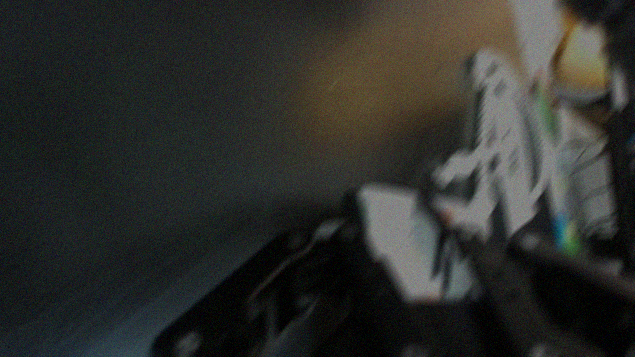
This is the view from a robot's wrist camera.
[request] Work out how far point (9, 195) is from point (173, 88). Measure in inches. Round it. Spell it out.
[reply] three inches
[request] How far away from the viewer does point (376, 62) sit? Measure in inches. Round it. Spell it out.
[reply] eleven inches
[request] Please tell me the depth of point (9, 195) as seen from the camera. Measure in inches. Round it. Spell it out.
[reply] four inches
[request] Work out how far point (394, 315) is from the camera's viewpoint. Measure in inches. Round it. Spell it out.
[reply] three inches
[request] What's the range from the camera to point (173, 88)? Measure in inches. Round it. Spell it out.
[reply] six inches
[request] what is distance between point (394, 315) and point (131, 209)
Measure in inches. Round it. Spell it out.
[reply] four inches
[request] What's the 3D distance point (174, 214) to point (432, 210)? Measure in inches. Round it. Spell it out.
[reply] four inches
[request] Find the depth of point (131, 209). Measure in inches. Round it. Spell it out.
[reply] five inches
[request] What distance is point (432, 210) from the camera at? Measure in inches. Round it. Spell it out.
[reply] six inches
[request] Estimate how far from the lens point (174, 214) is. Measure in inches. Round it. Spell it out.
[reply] six inches
